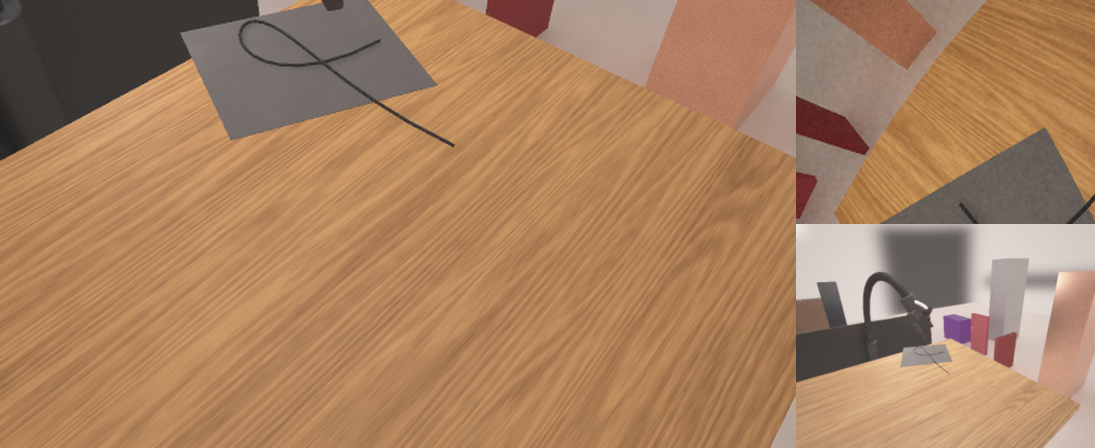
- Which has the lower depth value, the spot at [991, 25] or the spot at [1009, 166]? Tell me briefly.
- The spot at [1009, 166] is nearer the lens.
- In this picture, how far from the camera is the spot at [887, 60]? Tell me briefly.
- The depth is 1707 millimeters.
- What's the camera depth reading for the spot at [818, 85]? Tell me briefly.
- Roughly 2077 millimeters from the viewpoint.
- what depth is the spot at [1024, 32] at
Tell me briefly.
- Approximately 345 millimeters.
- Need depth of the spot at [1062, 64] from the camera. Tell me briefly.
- The depth is 303 millimeters.
